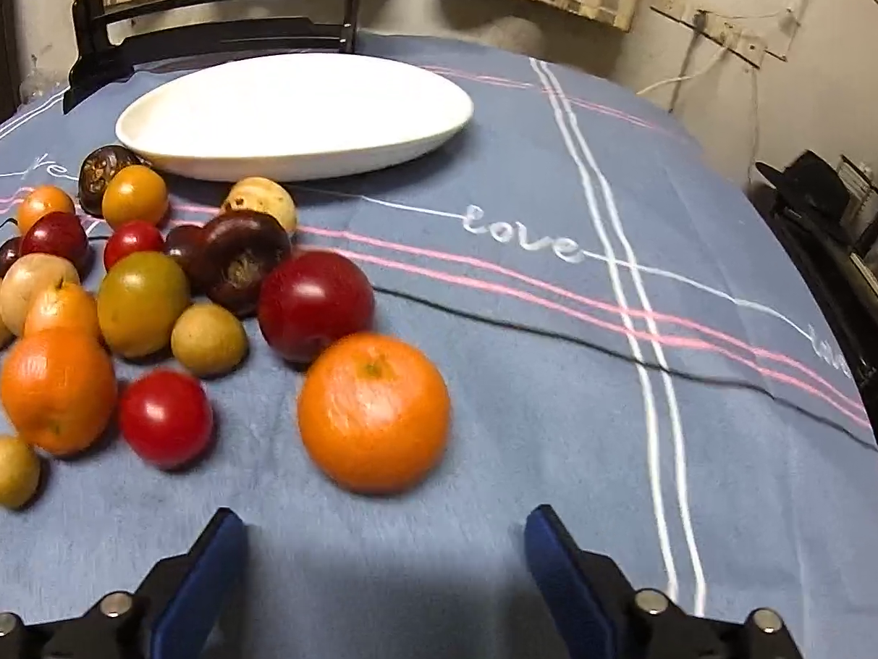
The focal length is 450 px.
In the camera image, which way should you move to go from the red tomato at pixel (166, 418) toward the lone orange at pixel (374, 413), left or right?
Right.
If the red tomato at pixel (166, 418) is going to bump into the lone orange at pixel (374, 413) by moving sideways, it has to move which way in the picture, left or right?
Right.
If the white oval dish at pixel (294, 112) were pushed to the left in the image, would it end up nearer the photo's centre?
No.
